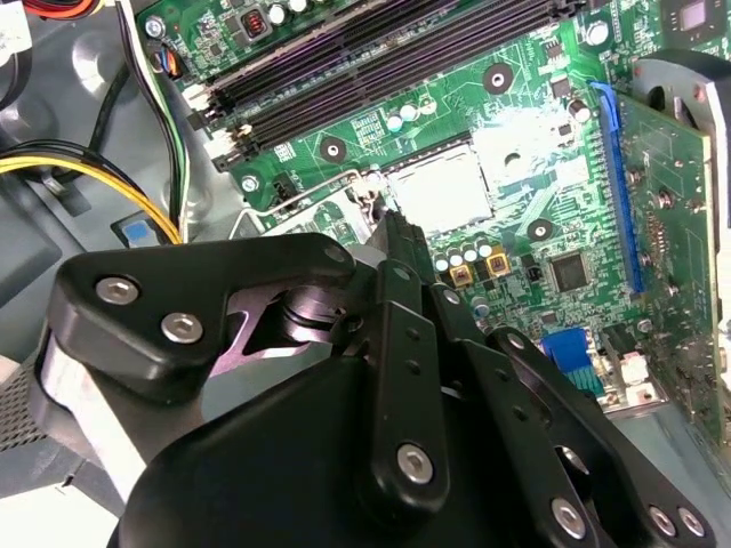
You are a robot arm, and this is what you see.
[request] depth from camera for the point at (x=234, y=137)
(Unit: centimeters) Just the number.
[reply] 19.1
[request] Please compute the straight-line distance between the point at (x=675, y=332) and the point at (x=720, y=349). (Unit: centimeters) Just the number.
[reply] 3.4
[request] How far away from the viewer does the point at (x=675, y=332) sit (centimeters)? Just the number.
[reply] 19.4
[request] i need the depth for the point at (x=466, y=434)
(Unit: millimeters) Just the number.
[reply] 84
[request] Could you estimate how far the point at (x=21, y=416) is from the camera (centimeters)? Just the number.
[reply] 15.0
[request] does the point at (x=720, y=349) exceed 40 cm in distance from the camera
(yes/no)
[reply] No.
